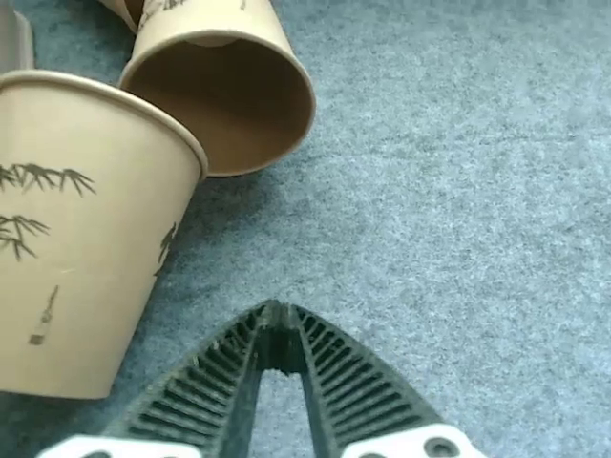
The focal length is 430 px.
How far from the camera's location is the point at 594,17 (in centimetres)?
28.3

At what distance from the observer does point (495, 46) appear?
26.3 cm

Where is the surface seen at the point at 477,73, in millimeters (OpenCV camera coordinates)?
(93, -90, 250)

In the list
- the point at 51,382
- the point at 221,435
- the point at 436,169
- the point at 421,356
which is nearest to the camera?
the point at 221,435

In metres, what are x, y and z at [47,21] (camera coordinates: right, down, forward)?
(-0.155, -0.119, 0.245)

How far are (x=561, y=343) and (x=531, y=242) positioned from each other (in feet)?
0.154

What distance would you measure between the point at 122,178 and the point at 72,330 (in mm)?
45

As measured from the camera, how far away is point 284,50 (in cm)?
15.0

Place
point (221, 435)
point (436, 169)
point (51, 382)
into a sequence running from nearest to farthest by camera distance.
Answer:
point (221, 435) → point (51, 382) → point (436, 169)

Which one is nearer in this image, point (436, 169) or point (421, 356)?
point (421, 356)

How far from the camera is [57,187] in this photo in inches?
4.66

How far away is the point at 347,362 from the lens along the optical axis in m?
0.100

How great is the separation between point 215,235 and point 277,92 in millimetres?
71

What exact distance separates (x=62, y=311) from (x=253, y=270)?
3.19 inches

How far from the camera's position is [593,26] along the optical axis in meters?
0.279

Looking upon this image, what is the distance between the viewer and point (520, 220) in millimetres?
208

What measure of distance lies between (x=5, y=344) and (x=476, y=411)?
158 mm

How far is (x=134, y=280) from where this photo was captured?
0.444ft

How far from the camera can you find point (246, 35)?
0.141m

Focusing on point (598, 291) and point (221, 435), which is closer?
point (221, 435)

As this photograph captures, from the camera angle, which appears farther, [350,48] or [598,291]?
[350,48]

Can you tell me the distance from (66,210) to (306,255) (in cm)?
9.9

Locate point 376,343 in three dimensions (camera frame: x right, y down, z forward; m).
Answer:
(0.024, 0.047, 0.177)
